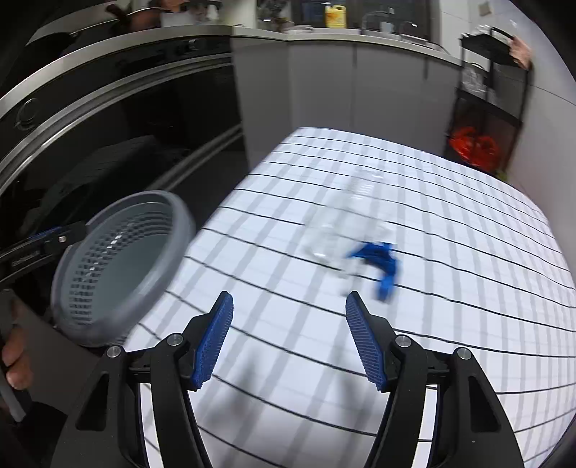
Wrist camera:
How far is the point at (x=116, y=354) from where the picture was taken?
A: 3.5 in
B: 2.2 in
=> B
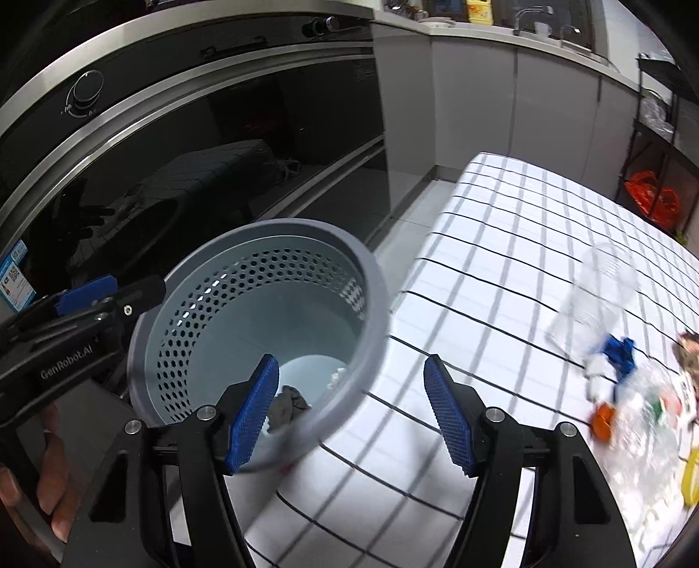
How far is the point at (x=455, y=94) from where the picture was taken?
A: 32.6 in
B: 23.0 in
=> A
